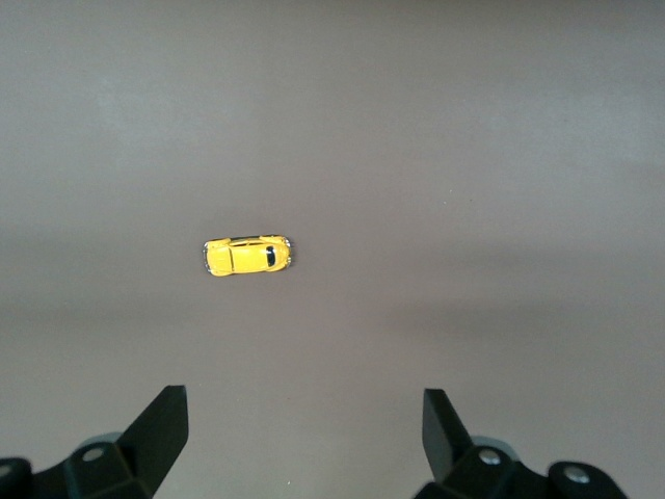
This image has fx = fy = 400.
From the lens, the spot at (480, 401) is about 57.4 centimeters away.
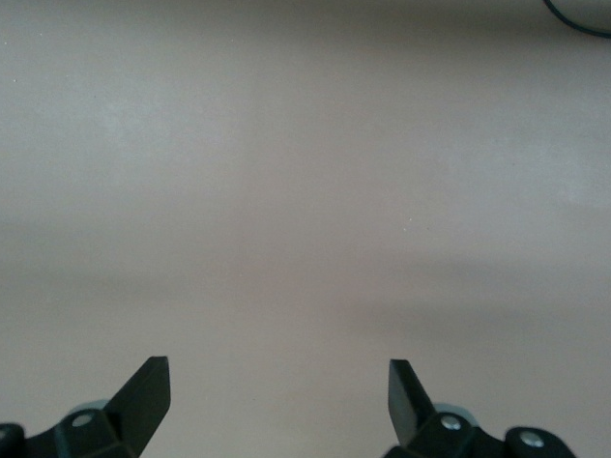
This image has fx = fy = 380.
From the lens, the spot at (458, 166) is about 53.0 centimeters away.
